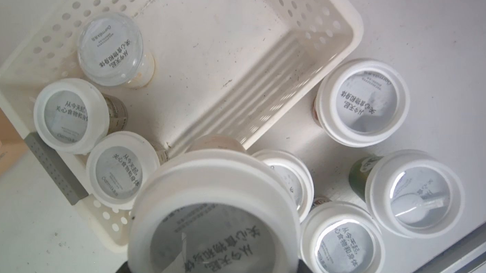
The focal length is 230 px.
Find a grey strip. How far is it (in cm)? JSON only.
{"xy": [65, 180], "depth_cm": 22.1}
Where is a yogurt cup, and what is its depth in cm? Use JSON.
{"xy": [76, 114], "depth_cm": 23.1}
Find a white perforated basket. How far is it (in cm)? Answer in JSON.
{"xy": [245, 17], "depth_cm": 27.3}
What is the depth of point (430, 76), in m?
0.254
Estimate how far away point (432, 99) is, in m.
0.255
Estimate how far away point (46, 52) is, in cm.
24.3
